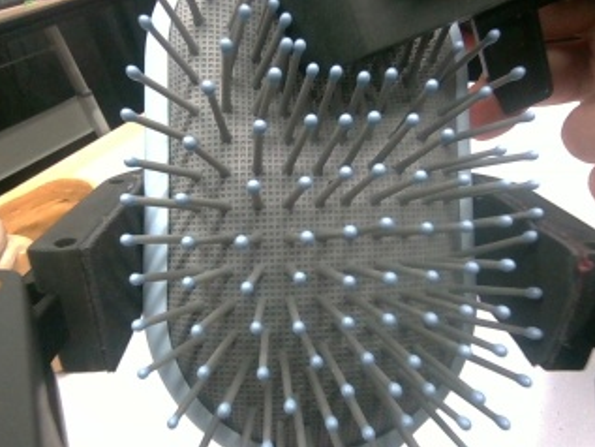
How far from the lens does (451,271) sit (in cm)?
8.8

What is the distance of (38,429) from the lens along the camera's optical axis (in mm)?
44

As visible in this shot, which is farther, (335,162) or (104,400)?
(104,400)

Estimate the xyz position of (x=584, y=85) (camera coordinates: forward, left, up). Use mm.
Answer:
(142, -100, 48)

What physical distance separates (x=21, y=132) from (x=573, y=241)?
185.4cm

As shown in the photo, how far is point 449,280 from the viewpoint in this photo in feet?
0.29

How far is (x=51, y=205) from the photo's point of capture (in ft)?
0.78

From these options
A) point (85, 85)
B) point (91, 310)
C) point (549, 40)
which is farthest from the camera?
point (85, 85)

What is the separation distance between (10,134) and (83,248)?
1797 mm

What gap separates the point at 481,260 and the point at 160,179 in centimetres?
6.9

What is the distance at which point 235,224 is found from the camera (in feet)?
0.28

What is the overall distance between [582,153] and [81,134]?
190.0 centimetres

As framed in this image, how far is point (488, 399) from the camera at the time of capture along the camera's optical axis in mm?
178

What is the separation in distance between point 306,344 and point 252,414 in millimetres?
20

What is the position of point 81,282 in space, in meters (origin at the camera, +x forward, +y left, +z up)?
(0.070, 0.037, -0.010)

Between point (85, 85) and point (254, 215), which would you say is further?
point (85, 85)

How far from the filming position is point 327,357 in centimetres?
8.6

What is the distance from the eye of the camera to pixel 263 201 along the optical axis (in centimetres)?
8.7

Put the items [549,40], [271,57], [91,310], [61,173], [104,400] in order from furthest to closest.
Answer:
1. [61,173]
2. [104,400]
3. [549,40]
4. [271,57]
5. [91,310]

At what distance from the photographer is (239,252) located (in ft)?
0.28

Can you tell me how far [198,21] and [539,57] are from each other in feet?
0.33

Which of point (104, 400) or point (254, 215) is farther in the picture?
point (104, 400)

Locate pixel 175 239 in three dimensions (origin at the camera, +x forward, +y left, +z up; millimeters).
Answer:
(80, 24, -3)
